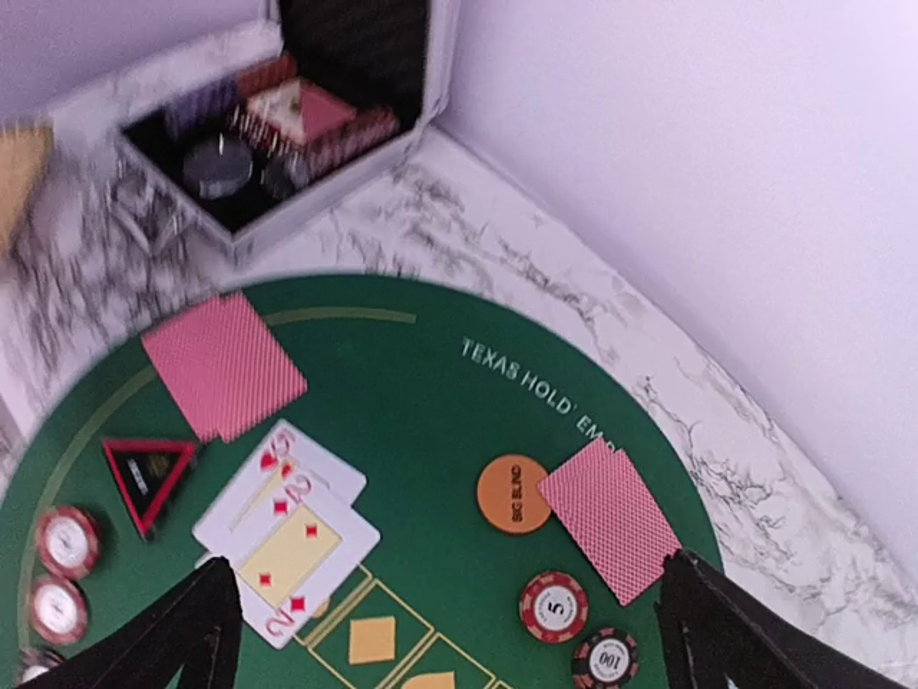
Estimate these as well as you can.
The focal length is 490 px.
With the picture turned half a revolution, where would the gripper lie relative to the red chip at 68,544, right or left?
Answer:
left
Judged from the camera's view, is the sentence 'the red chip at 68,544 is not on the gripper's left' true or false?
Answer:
false
